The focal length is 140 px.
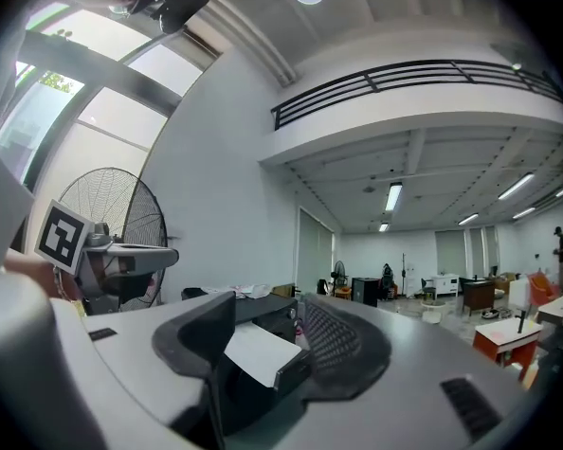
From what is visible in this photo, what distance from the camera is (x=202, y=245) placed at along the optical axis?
1129mm

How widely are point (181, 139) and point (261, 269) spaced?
5.425 ft

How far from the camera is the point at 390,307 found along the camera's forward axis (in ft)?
10.96

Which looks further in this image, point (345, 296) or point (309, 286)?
point (345, 296)

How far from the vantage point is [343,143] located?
1.43 m

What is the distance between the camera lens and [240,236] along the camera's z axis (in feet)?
4.97

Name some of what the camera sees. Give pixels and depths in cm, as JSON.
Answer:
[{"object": "white paper", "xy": [253, 351], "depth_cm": 39.2}]

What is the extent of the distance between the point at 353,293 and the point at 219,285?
9.472 ft

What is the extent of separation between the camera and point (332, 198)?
340.7 cm

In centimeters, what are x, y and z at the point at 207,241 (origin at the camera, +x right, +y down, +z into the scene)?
(-66.2, 14.5, 117.5)

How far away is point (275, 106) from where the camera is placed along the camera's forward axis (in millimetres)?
2438

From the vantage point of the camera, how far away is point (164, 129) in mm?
846

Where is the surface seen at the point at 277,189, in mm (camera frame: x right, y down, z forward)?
(-65, -556, 2229)

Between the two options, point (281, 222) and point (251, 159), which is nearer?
point (251, 159)

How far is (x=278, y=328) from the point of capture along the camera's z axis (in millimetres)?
690

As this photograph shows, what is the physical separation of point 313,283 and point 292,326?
322.2cm

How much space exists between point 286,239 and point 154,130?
7.485 feet

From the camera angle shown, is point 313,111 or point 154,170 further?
point 313,111
